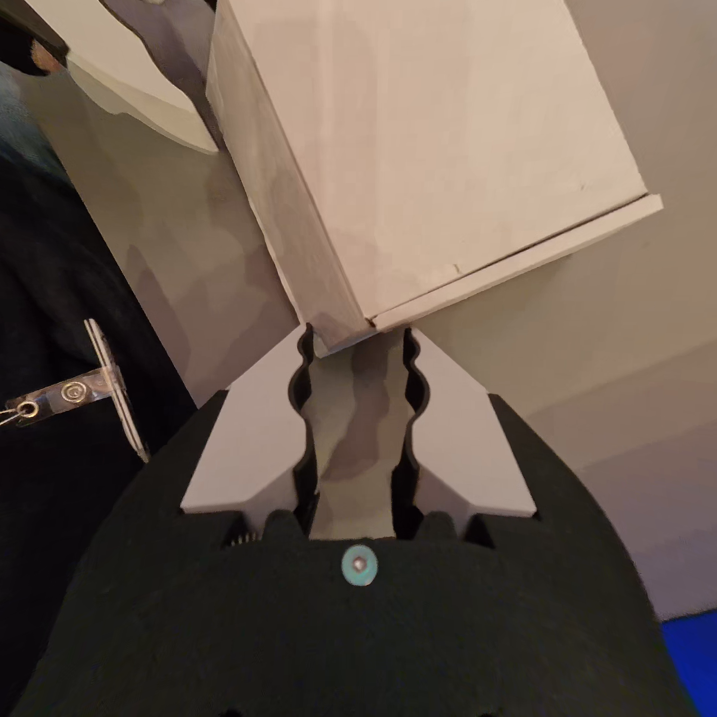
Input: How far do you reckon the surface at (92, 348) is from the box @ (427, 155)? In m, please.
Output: 0.22 meters
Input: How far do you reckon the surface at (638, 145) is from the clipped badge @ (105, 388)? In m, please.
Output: 0.27 meters
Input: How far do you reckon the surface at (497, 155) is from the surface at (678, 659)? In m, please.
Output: 0.23 meters
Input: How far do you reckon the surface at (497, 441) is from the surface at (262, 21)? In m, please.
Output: 0.17 meters
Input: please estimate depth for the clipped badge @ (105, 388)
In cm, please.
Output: 14 centimeters
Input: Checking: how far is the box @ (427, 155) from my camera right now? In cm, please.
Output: 11 centimeters
